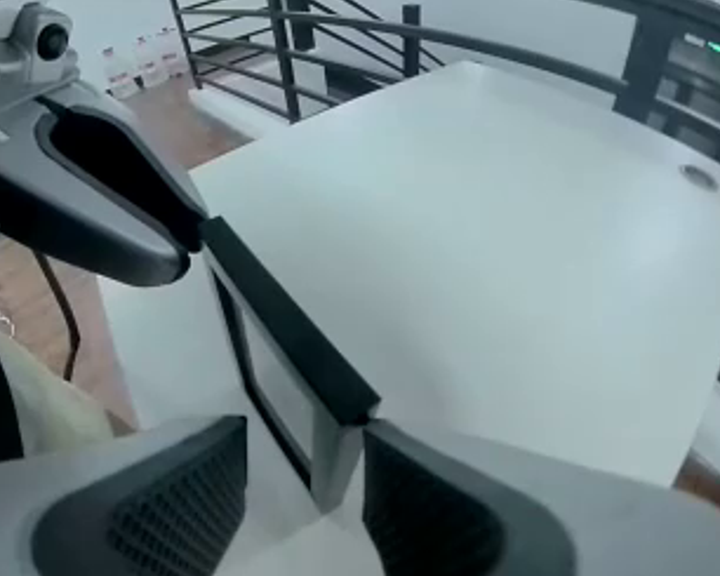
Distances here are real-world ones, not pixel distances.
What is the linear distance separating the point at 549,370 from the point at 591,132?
42.0 cm

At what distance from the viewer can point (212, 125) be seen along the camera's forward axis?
215.0 cm

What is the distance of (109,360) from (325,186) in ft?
4.052

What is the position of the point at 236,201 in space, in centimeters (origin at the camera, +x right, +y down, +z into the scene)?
(-15.0, -10.5, 40.6)

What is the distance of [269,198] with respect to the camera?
0.406m

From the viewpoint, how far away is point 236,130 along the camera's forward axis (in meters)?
1.930

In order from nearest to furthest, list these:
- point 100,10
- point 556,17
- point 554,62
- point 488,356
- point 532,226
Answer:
1. point 488,356
2. point 532,226
3. point 554,62
4. point 100,10
5. point 556,17

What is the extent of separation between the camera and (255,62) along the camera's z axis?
255.8 cm

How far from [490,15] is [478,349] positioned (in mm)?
4558

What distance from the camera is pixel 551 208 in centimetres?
37.5

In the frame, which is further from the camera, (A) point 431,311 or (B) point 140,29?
(B) point 140,29

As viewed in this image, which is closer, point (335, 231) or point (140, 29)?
point (335, 231)

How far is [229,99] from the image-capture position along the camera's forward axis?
2.027m

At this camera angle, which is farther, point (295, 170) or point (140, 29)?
point (140, 29)

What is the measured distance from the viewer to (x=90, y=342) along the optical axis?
118.8 centimetres

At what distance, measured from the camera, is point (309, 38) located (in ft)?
8.623

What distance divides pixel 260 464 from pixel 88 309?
151.5 centimetres

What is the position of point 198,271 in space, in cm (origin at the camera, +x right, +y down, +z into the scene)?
(-16.0, -1.4, 33.1)

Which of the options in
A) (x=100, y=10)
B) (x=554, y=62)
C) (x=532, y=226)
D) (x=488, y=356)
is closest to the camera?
(x=488, y=356)

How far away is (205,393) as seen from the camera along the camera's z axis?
260mm

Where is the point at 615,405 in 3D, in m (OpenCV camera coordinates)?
(0.191, 0.090, 0.239)

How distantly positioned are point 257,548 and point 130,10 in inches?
155.97

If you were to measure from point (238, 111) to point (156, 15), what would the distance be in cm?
198.0
